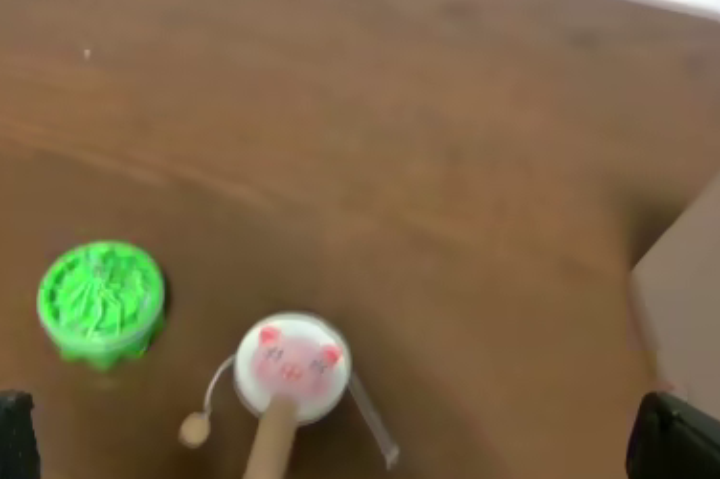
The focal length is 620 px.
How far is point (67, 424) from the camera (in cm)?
24.9
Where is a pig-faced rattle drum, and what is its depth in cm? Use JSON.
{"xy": [292, 364], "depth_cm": 26.9}
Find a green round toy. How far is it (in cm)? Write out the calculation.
Pixel: (100, 288)
Edges: (101, 242), (101, 368)
Size in pixels = 368 - 242 = 126 px
True size ≈ 5.5 cm
Distance from the camera = focal length × true size / size in pixels = 620 × 5.5 / 126 = 27.1 cm
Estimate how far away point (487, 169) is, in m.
0.388
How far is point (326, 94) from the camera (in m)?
0.410
